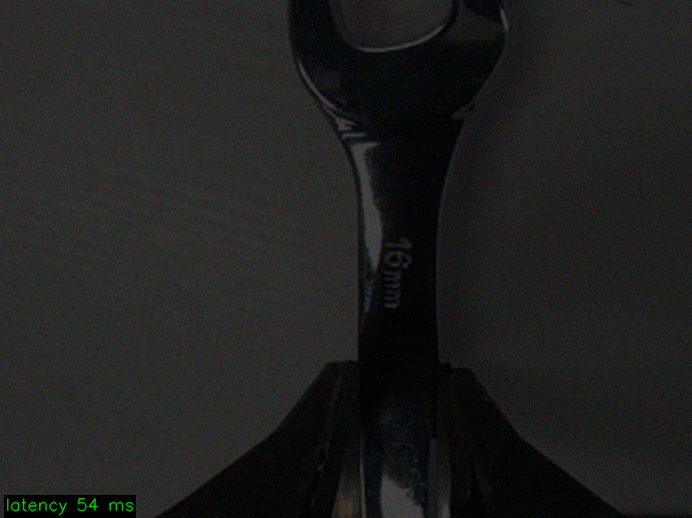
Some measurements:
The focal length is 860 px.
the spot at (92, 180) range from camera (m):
0.158
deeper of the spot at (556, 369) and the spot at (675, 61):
spot at (556, 369)
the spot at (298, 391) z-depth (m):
0.164
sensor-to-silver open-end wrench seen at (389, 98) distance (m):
0.126
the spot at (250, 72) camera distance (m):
0.144
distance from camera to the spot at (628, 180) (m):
0.137
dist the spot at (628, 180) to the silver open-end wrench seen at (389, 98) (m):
0.043
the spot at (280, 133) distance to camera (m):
0.147
